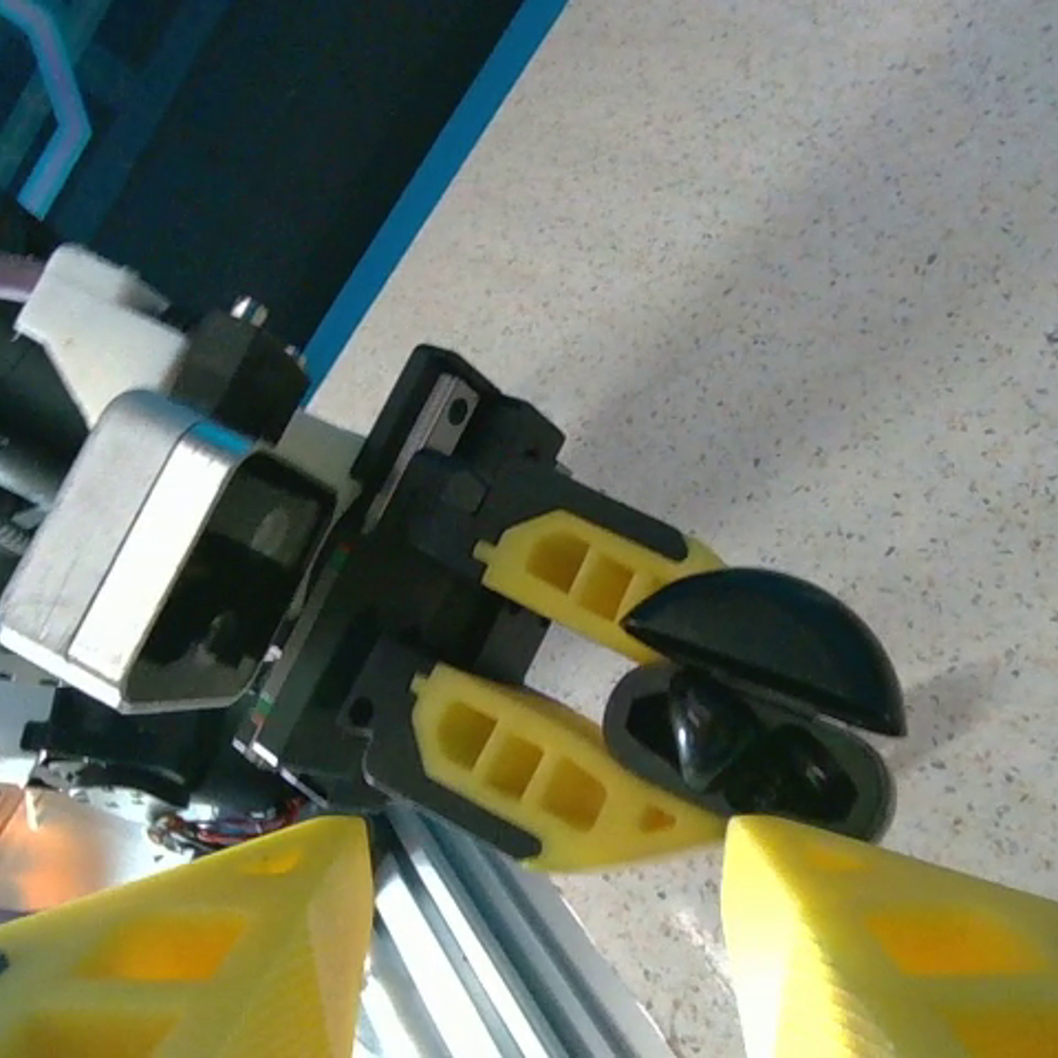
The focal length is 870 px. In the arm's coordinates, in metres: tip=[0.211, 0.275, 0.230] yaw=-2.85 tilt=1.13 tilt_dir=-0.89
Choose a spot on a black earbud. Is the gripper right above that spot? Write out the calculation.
Black earbud: at (702, 726)
Where the gripper would land: (1044, 964)
Gap right in the picture: about -0.003 m
Gap up in the picture: about 0.026 m
Picture right, in the arm's axes = (cos(yaw), sin(yaw)) = (cos(-2.85), sin(-2.85)) = (-0.958, -0.287)
Picture up, in the arm's axes = (-sin(yaw), cos(yaw)) = (0.287, -0.958)
Move = gap right * picture right + gap up * picture up = -0.003 * (-0.958, -0.287) + 0.026 * (0.287, -0.958) = (0.010, -0.024) m
Goal = tip + move = (0.211, 0.275) + (0.010, -0.024) = (0.221, 0.251) m
Length of the move = sqrt(0.010^2 + (-0.024)^2) = 0.026 m
Lined up (within 0.02 m)? 0.026 >= 0.02, so no
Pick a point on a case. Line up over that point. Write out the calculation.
Case: at (761, 761)
Where the gripper would land: (1044, 964)
Gap right in the picture: about 0.002 m
Gap up in the picture: about 0.023 m
Picture right, in the arm's axes = (cos(yaw), sin(yaw)) = (cos(-2.85), sin(-2.85)) = (-0.958, -0.287)
Picture up, in the arm's axes = (-sin(yaw), cos(yaw)) = (0.287, -0.958)
Move = gap right * picture right + gap up * picture up = 0.002 * (-0.958, -0.287) + 0.023 * (0.287, -0.958) = (0.005, -0.023) m
Goal = tip + move = (0.211, 0.275) + (0.005, -0.023) = (0.216, 0.252) m
Length of the move = sqrt(0.005^2 + (-0.023)^2) = 0.024 m
Already lined up (within 0.02 m)? 0.024 >= 0.02, so no
